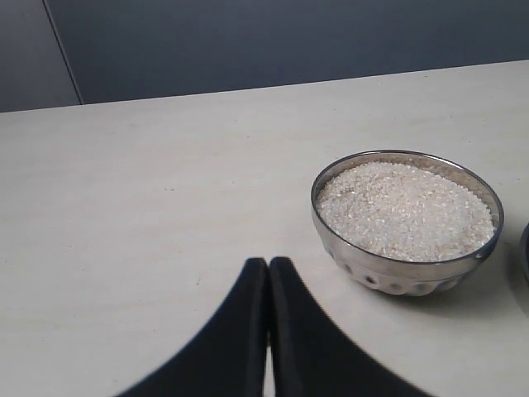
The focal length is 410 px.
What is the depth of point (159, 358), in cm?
28.8
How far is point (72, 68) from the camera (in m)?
0.888
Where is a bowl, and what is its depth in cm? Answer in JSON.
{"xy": [386, 275], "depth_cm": 27.1}
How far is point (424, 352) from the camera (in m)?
0.279
